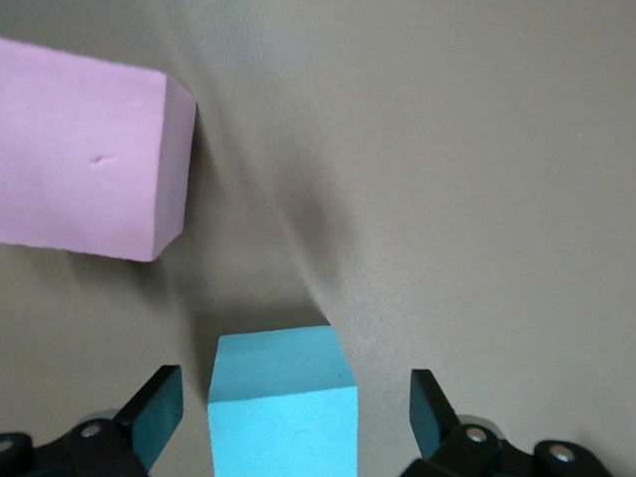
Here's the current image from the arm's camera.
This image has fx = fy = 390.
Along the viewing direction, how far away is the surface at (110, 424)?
0.108 m

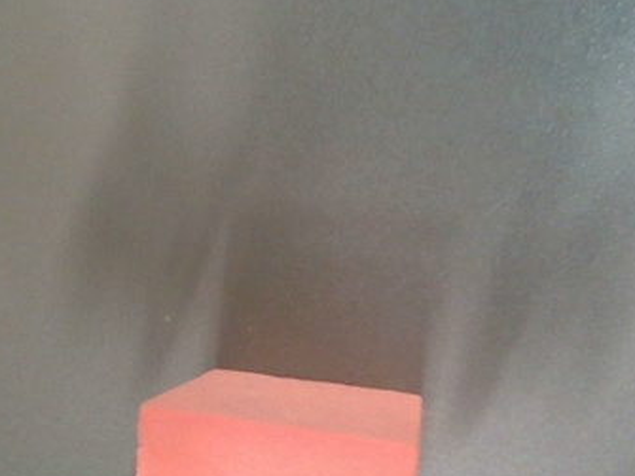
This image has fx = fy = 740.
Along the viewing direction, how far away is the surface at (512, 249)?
0.204 m

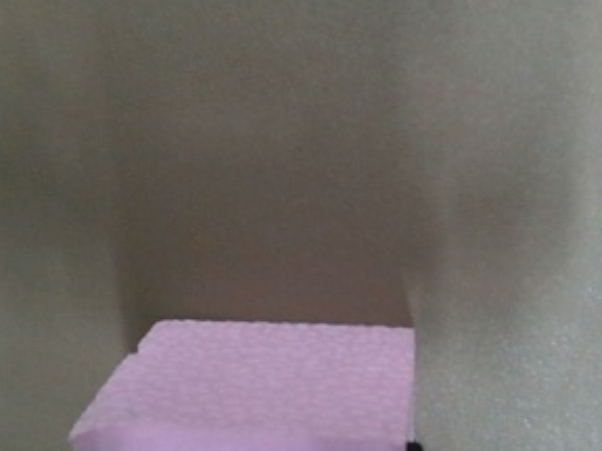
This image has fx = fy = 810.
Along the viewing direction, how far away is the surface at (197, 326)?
0.183 m

